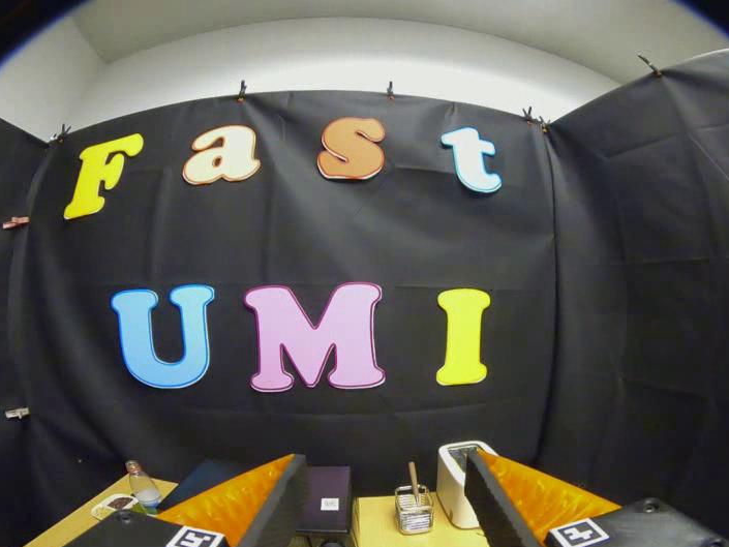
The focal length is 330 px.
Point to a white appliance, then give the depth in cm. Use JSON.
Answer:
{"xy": [453, 482], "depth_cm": 57.1}

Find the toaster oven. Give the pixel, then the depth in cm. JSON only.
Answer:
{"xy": [329, 539], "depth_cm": 32.4}

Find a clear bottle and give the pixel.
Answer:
[141, 487]

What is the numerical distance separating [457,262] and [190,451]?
1.026 metres

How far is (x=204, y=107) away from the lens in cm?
91.8

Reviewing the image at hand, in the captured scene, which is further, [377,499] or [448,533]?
[377,499]

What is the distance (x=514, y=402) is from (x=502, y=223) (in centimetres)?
65.6

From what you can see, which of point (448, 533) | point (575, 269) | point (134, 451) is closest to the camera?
point (448, 533)

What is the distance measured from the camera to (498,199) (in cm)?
100.6

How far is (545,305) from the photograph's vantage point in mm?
961

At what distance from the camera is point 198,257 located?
2.765ft

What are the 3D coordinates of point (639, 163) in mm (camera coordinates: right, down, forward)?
(823, -430, 700)

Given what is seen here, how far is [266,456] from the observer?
2.533ft

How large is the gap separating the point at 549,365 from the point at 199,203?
1.233 metres

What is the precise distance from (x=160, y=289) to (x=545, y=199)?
1.285 metres

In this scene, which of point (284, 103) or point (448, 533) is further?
point (284, 103)

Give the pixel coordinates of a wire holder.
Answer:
(415,513)

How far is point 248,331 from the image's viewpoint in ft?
2.726

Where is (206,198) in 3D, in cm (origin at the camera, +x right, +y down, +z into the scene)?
(-46.0, -26.3, 87.1)

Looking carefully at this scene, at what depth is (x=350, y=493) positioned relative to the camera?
1.504ft

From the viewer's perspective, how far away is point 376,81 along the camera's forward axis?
1041 mm
